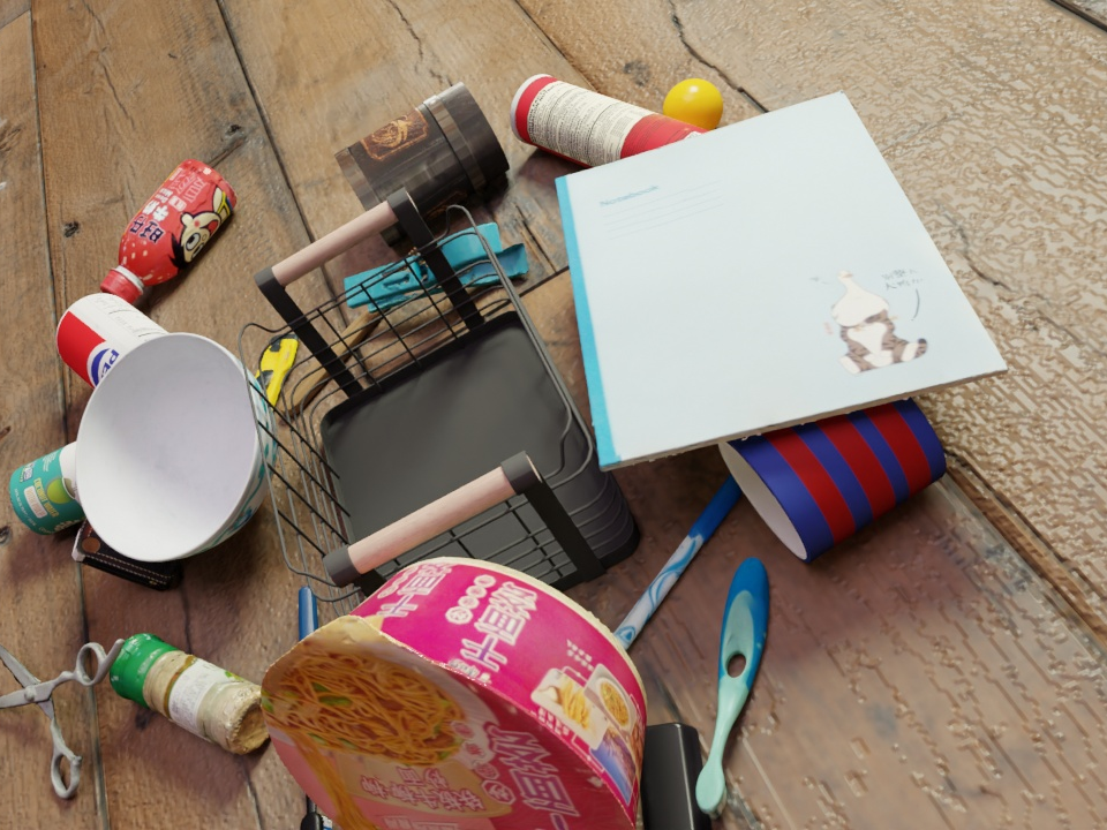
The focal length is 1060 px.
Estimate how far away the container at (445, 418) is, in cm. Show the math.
Edge pixels: (402, 188), (402, 570)
True size ≈ 21.9 cm
Size in the image = 570 - 188 = 382 px
Distance from the camera = focal length * true size / size in the image = 1060 * 21.9 / 382 = 60.8 cm
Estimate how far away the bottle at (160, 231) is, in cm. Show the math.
Edge pixels: (219, 173), (113, 294)
True size ≈ 13.9 cm
Size in the image = sqrt((219 - 113)^2 + (294 - 173)^2) = 161 px
Distance from the camera = focal length * true size / size in the image = 1060 * 13.9 / 161 = 91.5 cm
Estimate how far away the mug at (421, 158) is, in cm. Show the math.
Edge pixels: (362, 206), (492, 129)
True size ≈ 11.6 cm
Size in the image = sqrt((492 - 362)^2 + (206 - 129)^2) = 151 px
Distance from the camera = focal length * true size / size in the image = 1060 * 11.6 / 151 = 81.4 cm
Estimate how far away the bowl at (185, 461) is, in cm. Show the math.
Edge pixels: (172, 333), (172, 561)
True size ≈ 14.8 cm
Size in the image = 561 - 333 = 228 px
Distance from the camera = focal length * true size / size in the image = 1060 * 14.8 / 228 = 68.8 cm
